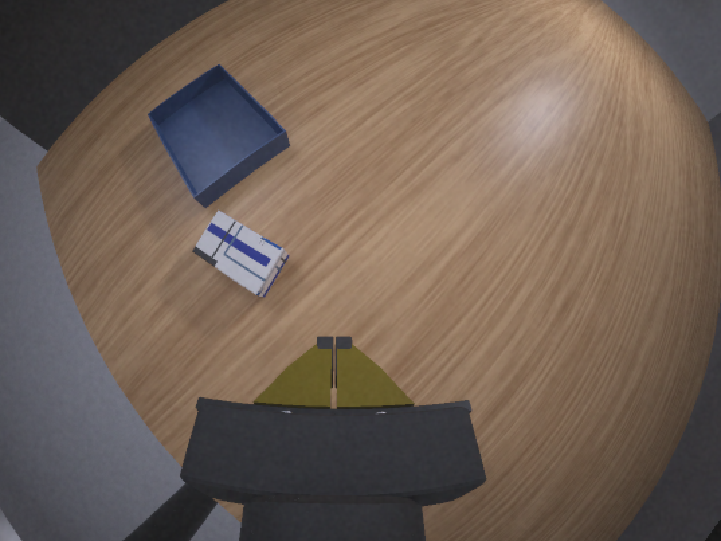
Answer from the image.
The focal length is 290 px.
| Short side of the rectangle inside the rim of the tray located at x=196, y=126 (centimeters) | 9.3 |
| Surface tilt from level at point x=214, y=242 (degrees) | 0 |
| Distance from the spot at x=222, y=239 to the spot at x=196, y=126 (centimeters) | 14.7 |
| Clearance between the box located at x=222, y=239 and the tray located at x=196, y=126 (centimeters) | 2.5 |
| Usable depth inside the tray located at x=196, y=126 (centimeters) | 2.2 |
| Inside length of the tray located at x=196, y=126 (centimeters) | 13.6 |
